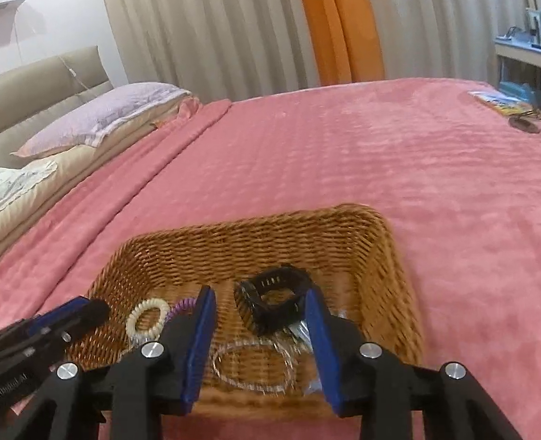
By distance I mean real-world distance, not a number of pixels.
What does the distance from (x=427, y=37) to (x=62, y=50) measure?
7.440 ft

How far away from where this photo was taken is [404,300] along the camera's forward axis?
165 millimetres

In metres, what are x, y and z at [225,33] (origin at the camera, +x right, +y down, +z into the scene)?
(-0.279, -1.207, 1.587)

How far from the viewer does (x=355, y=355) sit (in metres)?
0.077

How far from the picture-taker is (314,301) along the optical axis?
4.35 inches

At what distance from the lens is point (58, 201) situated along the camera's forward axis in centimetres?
58.1

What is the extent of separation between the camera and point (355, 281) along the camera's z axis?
25.5 centimetres

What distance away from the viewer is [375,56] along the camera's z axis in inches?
59.74

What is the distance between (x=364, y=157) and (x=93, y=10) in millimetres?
2227

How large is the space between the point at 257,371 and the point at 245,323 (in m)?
0.043

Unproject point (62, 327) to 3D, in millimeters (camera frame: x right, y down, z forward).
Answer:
(-125, 64, 133)

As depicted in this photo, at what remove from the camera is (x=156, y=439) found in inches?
1.88

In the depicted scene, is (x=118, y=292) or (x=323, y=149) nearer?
(x=118, y=292)

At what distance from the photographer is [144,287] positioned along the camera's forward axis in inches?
12.16

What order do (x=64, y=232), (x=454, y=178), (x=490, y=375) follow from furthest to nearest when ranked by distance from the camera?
(x=64, y=232) > (x=454, y=178) > (x=490, y=375)

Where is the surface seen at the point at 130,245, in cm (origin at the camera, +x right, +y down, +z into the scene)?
(-16.2, 2.9, 30.9)

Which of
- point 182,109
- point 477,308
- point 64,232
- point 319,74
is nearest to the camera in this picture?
point 477,308

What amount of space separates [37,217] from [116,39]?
1925 millimetres

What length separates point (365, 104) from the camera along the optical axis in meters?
0.785

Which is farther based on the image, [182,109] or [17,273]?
[182,109]

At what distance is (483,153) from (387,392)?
515 millimetres

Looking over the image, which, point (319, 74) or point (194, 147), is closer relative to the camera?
point (194, 147)
